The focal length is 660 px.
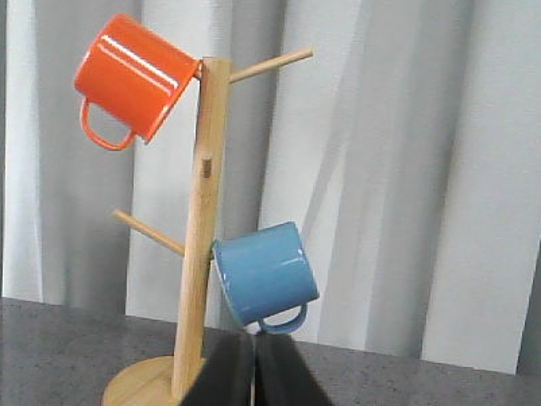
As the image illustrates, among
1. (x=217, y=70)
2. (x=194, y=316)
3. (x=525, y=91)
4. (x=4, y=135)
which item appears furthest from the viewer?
(x=4, y=135)

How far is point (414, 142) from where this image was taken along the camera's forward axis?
2.099ft

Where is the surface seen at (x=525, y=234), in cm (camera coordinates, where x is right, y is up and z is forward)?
(23.7, -2.9, 62.2)

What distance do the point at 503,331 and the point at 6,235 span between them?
0.524 m

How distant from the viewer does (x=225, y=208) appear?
2.271 ft

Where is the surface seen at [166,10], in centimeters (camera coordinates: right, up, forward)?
(-10.1, 18.7, 64.9)

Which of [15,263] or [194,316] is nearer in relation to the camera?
[194,316]

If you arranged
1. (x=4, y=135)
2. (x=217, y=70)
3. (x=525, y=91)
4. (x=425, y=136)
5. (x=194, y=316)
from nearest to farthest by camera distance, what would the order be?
(x=217, y=70) < (x=194, y=316) < (x=525, y=91) < (x=425, y=136) < (x=4, y=135)

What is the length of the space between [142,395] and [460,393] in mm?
299

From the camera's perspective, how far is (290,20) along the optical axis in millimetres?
622

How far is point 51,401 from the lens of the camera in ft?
1.776

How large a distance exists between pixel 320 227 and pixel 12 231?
327 mm

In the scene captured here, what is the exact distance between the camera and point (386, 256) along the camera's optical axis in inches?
26.26

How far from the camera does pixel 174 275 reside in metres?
0.710

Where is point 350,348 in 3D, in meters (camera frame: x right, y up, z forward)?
(0.084, -0.154, 0.693)

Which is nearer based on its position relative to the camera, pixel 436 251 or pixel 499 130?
pixel 499 130

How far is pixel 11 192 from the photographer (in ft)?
2.262

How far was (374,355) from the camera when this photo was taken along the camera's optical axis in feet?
2.223

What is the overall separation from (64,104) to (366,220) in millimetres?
334

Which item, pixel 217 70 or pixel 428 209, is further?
pixel 428 209

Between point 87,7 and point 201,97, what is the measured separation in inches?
10.54

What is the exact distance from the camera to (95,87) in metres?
0.475

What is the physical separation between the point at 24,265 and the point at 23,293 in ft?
0.108
